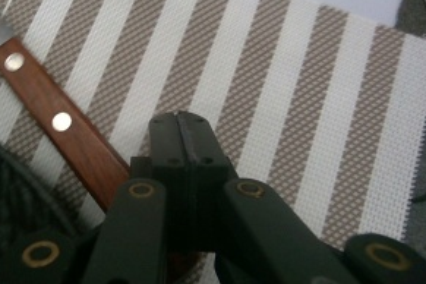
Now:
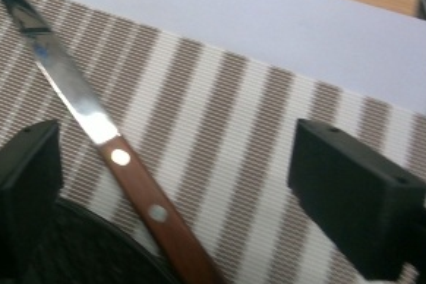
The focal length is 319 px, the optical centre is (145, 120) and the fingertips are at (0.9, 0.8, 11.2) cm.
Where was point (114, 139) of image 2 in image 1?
[8, 43]
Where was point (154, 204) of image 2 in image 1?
[57, 111]
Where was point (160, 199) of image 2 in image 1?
[64, 106]
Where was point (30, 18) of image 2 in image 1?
out of view
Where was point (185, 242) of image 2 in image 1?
[92, 149]
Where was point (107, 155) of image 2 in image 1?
[0, 62]
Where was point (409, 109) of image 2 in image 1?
[371, 20]
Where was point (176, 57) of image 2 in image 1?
out of view
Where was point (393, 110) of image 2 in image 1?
[352, 20]
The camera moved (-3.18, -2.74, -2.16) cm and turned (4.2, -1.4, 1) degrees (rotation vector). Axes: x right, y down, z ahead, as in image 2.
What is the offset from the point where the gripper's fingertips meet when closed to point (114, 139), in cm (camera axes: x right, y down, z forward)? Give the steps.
In image 1: (8, 43)
Lens distortion: small
Without the rotation = (8, 43) rotated by (-4.2, 1.4, -1) degrees = (18, 70)
Shift in x = 18 - 114 = -96 px
Pixels from centre = 18 - 145 = -127 px
Depth = (focal length * move right - pixels from centre * move ahead) / shift = (319 * (-3.18) - (-127) * (-2.16)) / (-96) = (-1014.42 - 274.32) / (-96) = -1288.74 / (-96) = 13.4 cm
Right of the camera = (x - centre x) * depth / focal length = (114 - 145) * 13.4 / 319 = -1.3 cm
Down from the camera = (y - centre y) * depth / focal length = (139 - 120) * 13.4 / 319 = 0.8 cm
Offset = (right, down, depth) - fingertips = (-1.3, 0.8, 13.4) - (0.9, 0.8, 11.2) = (-2.2, 0.0, 2.2) cm
Between the fingers? no
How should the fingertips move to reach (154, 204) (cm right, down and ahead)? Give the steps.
In image 1: (57, 111)
Lens distortion: small
Without the rotation = (57, 111) rotated by (-4.2, 1.4, -1) degrees = (65, 136)
Shift in x = 65 - 154 = -89 px
Pixels from centre = 65 - 145 = -80 px
Depth = (focal length * move right - pixels from centre * move ahead) / shift = (319 * (-3.18) - (-80) * (-2.16)) / (-89) = (-1014.42 - 172.8) / (-89) = -1187.22 / (-89) = 13.3 cm
Right of the camera = (x - centre x) * depth / focal length = (154 - 145) * 13.3 / 319 = 0.4 cm
Down from the camera = (y - centre y) * depth / focal length = (204 - 120) * 13.3 / 319 = 3.5 cm
Offset = (right, down, depth) - fingertips = (0.4, 3.5, 13.3) - (0.9, 0.8, 11.2) = (-0.5, 2.7, 2.1) cm
Between the fingers? no
